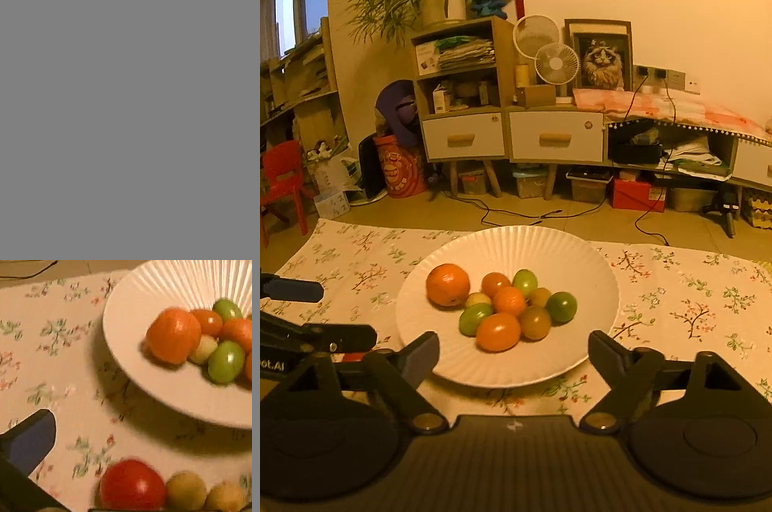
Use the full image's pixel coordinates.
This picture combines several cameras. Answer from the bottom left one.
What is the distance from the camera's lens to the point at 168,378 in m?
0.248

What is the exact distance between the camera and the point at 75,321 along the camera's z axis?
0.323 meters

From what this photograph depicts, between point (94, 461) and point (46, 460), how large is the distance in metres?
0.034

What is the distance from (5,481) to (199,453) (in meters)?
0.181

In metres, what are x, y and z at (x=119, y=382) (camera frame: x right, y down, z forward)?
(-0.006, -0.003, 0.278)

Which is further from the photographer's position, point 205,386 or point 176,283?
point 176,283

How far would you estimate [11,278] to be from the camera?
3.146ft

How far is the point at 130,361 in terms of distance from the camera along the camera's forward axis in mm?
246

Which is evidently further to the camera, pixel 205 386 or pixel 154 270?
pixel 154 270

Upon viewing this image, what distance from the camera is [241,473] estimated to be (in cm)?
22.5

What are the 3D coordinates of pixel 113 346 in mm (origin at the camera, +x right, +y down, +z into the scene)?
(-9, -28, 249)

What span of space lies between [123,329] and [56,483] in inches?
5.04

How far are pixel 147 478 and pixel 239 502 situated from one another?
0.191 ft

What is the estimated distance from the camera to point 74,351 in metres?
0.299

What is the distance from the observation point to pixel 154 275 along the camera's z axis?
0.315 m

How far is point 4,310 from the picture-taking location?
0.331 meters

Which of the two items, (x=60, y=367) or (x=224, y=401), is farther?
(x=60, y=367)
